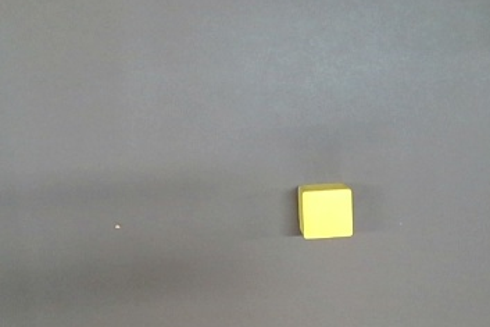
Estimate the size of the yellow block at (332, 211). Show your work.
True size ≈ 5.5 cm
Opposite edges: (297, 211), (353, 211)
Size in pixels = 353 - 297 = 56 px
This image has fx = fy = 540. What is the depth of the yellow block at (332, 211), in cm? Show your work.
Distance = focal length * true size / size in pixels = 540 * 5.5 / 56 = 53.0 cm
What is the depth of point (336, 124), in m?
0.566
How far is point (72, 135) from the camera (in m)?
0.574
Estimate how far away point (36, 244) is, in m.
0.598
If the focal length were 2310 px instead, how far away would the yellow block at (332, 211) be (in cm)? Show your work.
Distance = focal length * true size / size in pixels = 2310 * 5.5 / 56 = 226.9 cm
